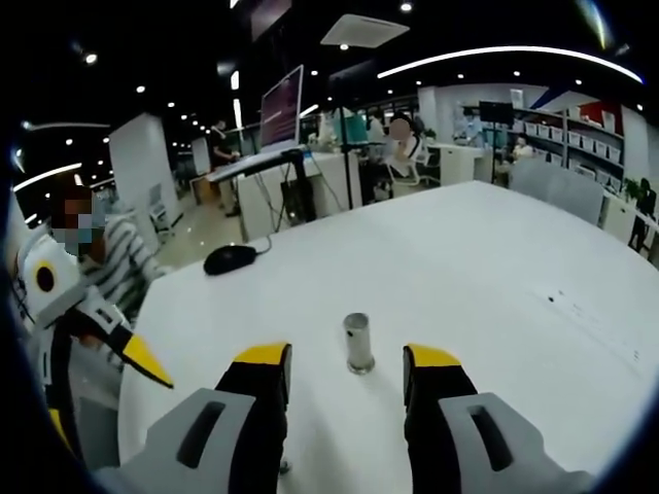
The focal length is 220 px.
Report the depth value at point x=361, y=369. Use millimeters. The camera is 178 millimeters from point x=361, y=369.
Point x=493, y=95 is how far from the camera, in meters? About 3.129 meters from the camera.
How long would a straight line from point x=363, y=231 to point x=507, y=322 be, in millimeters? 315 millimeters
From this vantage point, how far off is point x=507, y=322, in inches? 7.5 inches.
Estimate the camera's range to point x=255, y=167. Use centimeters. The depth is 45.9 centimeters.
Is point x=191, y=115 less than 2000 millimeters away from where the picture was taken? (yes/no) No
